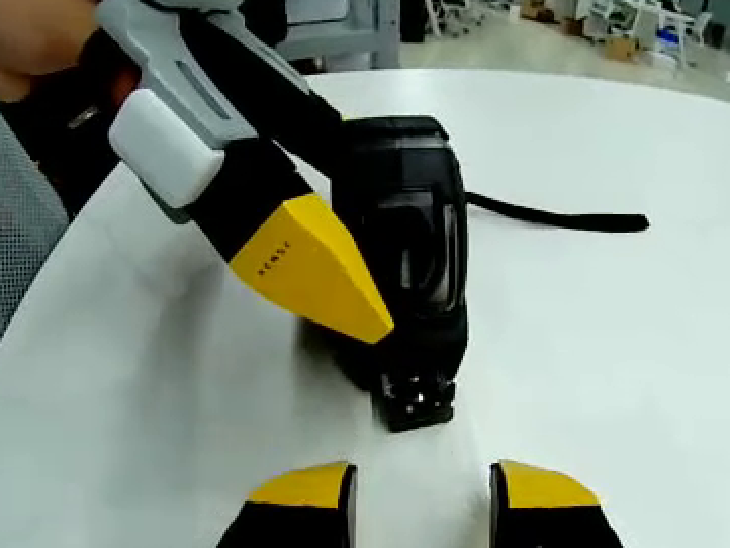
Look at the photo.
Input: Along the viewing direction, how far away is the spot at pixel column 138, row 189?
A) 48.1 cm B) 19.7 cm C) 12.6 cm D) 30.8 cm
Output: D
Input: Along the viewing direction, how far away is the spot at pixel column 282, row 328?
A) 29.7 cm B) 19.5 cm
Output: B
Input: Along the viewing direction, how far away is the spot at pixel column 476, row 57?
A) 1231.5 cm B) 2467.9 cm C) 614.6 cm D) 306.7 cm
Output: D
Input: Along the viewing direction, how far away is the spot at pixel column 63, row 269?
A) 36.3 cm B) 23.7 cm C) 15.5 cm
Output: B
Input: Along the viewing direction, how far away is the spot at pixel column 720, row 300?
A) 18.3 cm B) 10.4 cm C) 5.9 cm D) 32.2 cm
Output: A
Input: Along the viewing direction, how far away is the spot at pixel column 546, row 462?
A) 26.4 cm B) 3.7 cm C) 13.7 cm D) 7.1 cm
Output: C
